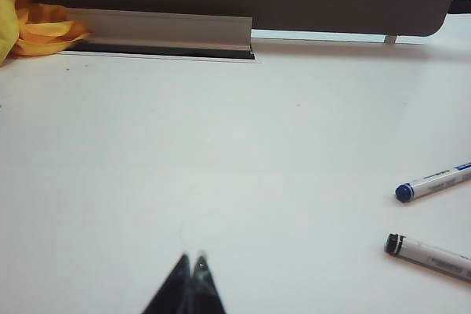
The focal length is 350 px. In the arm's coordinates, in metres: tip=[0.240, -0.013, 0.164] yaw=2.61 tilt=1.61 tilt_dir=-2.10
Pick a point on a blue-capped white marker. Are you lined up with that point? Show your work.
Blue-capped white marker: pixel (442, 180)
Where the gripper would land if lowered straight down: below the image
Offset right in the image: about 0.227 m
Offset up in the image: about 0.232 m
Image right, in the arm's axes = (cos(yaw), sin(yaw)) = (cos(2.61), sin(2.61)) = (-0.862, 0.507)
Image up, in the arm's axes = (-sin(yaw), cos(yaw)) = (-0.507, -0.862)
Move = offset right * image right + offset up * image up = 0.227 * (-0.862, 0.507) + 0.232 * (-0.507, -0.862) = (-0.313, -0.085) m
Target = tip + move = (0.240, -0.013) + (-0.313, -0.085) = (-0.073, -0.098) m
Length of the move = sqrt((-0.313)^2 + (-0.085)^2) = 0.324 m
Lined up (within 0.02 m)? 0.324 >= 0.02, so no
